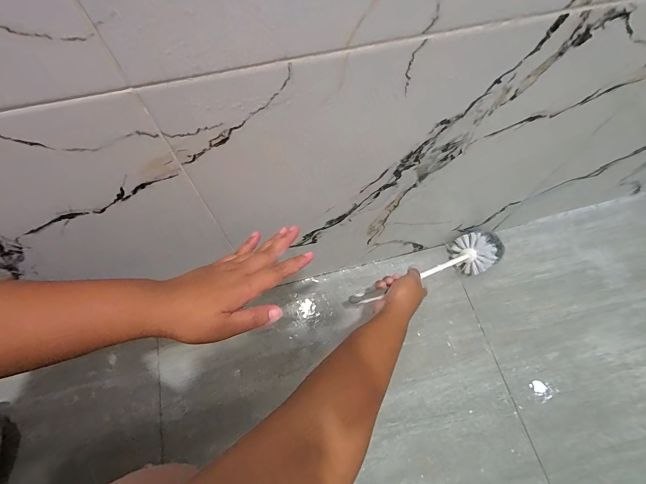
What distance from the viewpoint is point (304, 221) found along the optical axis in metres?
0.453

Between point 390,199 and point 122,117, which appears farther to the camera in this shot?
point 390,199

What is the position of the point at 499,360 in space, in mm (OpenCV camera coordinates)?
(322, 216, 608)

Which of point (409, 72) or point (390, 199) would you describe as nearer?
point (409, 72)

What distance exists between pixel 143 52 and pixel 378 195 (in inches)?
12.08

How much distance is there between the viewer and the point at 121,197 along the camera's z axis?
0.323 m

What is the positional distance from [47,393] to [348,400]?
2.013ft

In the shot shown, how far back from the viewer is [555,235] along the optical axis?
70.8cm

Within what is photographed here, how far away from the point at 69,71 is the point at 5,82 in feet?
0.126

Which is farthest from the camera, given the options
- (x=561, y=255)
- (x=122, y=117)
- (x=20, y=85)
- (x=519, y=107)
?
(x=561, y=255)

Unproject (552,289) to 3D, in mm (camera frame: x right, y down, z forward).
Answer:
(456, 95, 662)

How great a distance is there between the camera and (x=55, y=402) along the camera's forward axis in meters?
0.597

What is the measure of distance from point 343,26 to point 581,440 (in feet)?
2.360

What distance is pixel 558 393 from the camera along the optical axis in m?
0.589

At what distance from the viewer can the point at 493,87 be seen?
31.8cm

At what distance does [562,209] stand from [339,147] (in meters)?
0.633

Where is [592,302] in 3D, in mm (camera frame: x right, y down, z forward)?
(527, 118, 653)

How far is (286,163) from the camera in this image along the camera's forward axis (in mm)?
340

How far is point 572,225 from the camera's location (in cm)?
71.7

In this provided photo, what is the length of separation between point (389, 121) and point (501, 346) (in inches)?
19.97

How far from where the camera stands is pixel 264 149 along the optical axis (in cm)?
31.6

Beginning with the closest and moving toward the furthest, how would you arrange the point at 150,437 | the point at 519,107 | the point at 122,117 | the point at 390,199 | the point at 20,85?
the point at 20,85 < the point at 122,117 < the point at 519,107 < the point at 390,199 < the point at 150,437

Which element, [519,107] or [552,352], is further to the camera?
[552,352]
